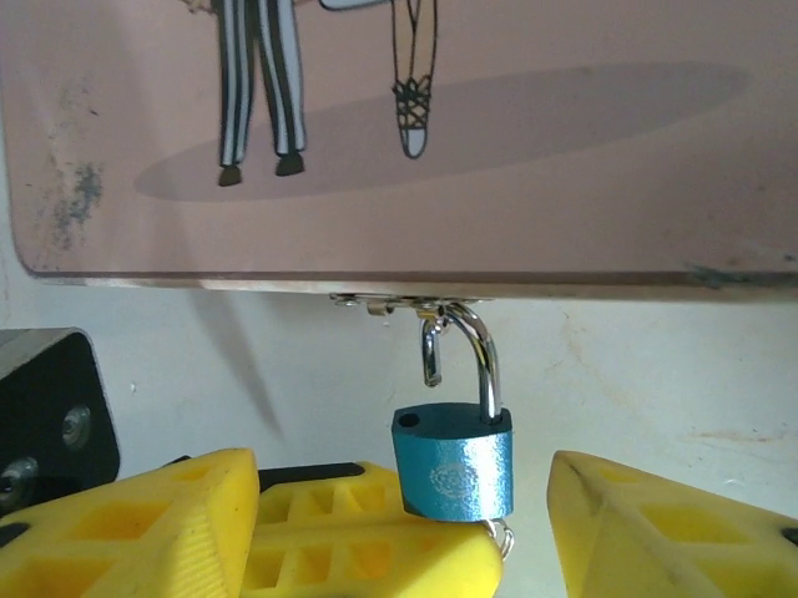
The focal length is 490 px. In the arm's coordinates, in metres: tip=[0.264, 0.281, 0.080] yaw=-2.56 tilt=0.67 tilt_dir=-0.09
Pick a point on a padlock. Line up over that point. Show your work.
Padlock: at (453, 447)
Where the gripper would land: (423, 460)
Error right in the image ≈ 0.006 m
Error up in the image ≈ 0.003 m
Image right, in the arm's axes = (cos(yaw), sin(yaw)) = (cos(-2.56), sin(-2.56)) = (-0.836, -0.549)
Image up, in the arm's axes = (-sin(yaw), cos(yaw)) = (0.549, -0.836)
Move = error right · image right + error up · image up = 0.006 · (-0.836, -0.549) + 0.003 · (0.549, -0.836) = (-0.003, -0.006) m
Target = tip + move = (0.264, 0.281) + (-0.003, -0.006) = (0.261, 0.275) m
Length of the move = √((-0.003)² + (-0.006)²) = 0.007 m
Lined up already (within 0.02 m)? 0.007 < 0.02, so yes
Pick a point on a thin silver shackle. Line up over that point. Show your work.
Thin silver shackle: at (455, 314)
Where the gripper would land: (423, 460)
Error right in the image ≈ 0.003 m
Error up in the image ≈ 0.029 m
Image right, in the arm's axes = (cos(yaw), sin(yaw)) = (cos(-2.56), sin(-2.56)) = (-0.836, -0.549)
Image up, in the arm's axes = (-sin(yaw), cos(yaw)) = (0.549, -0.836)
Move = error right · image right + error up · image up = 0.003 · (-0.836, -0.549) + 0.029 · (0.549, -0.836) = (0.013, -0.026) m
Target = tip + move = (0.264, 0.281) + (0.013, -0.026) = (0.277, 0.255) m
Length of the move = √(0.013² + (-0.026)²) = 0.029 m
Lined up already (within 0.02 m)? 0.029 ≥ 0.02, so no
